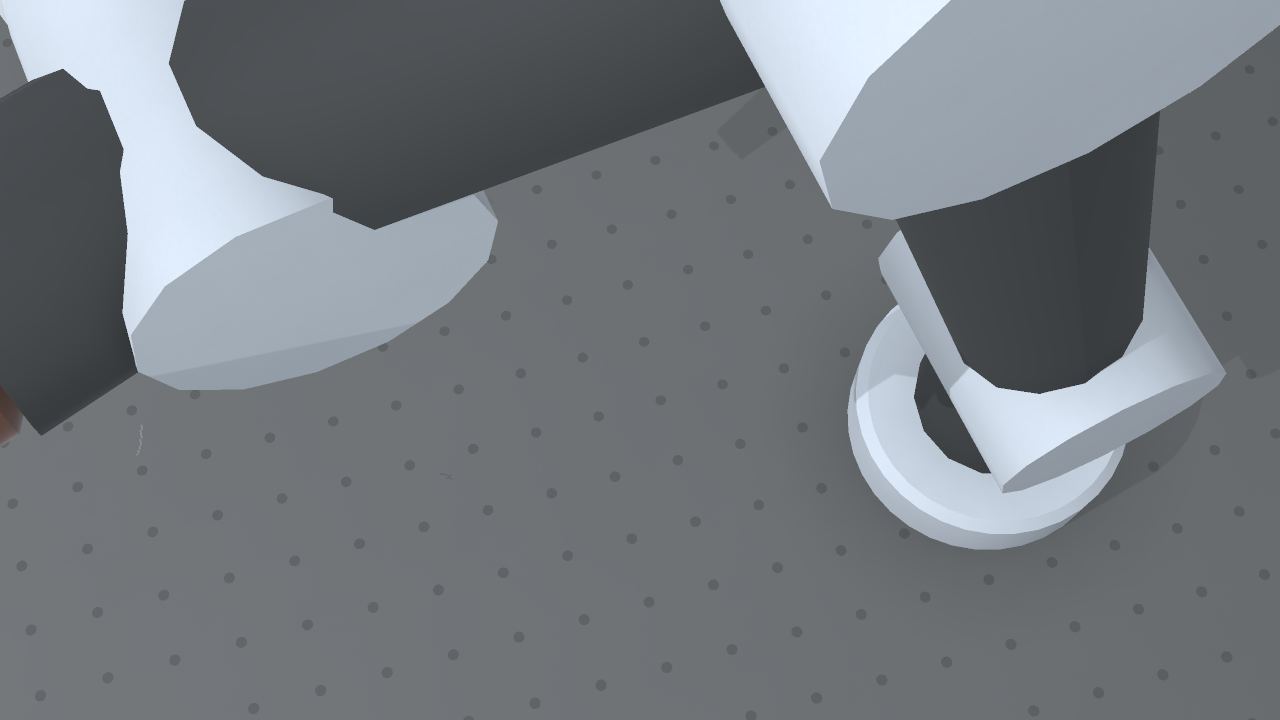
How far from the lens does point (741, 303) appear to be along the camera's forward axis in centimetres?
64.0

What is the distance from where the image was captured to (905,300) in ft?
1.680

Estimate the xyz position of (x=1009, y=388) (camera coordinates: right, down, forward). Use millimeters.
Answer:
(111, 9, 479)

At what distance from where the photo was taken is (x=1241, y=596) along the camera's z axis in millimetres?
600

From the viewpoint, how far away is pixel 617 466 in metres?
0.618

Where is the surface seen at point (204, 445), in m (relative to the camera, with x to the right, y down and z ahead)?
(-0.170, 0.033, 0.623)

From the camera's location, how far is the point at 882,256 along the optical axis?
1.694 feet

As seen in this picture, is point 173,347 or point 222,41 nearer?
point 222,41

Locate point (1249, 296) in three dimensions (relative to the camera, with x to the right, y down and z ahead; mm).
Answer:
(244, -25, 639)

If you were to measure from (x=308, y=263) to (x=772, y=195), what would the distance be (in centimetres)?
37.1

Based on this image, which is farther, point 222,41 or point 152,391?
point 152,391

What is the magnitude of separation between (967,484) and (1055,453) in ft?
0.321

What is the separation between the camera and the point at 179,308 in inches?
11.82

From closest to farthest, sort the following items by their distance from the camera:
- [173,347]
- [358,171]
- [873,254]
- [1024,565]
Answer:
[358,171] → [173,347] → [1024,565] → [873,254]

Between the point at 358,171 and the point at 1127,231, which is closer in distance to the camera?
the point at 358,171

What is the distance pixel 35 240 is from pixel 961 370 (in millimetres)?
294

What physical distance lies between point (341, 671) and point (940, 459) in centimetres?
23.5

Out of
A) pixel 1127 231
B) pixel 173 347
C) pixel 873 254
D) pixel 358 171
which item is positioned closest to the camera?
pixel 358 171

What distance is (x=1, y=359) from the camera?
29.3 centimetres

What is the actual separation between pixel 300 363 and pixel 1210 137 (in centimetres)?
45.1

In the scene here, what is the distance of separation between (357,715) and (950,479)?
9.23 inches

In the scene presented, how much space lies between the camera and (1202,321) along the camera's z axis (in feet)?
2.084

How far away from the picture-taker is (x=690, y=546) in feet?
1.994
